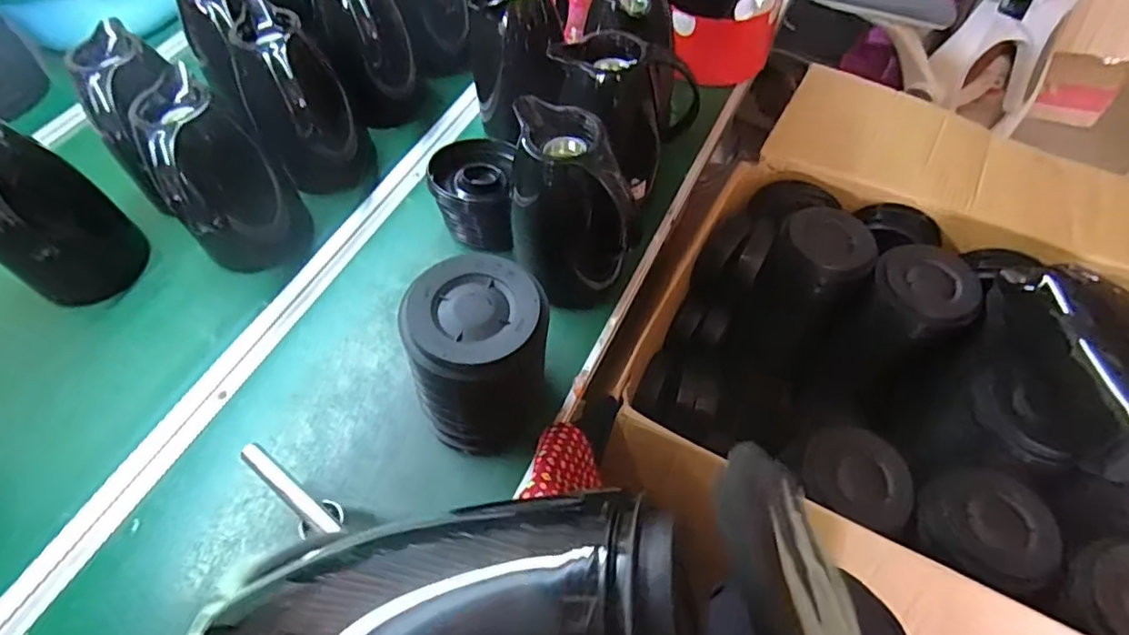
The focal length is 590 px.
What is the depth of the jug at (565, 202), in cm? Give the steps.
Opposite edges: (577, 107), (568, 309)
True size ≈ 21.5 cm
Apparent size = √((577 − 568)² + (309 − 107)²) = 202 px
Distance from the camera = focal length × true size ÷ apparent size = 590 × 21.5 ÷ 202 = 62.8 cm
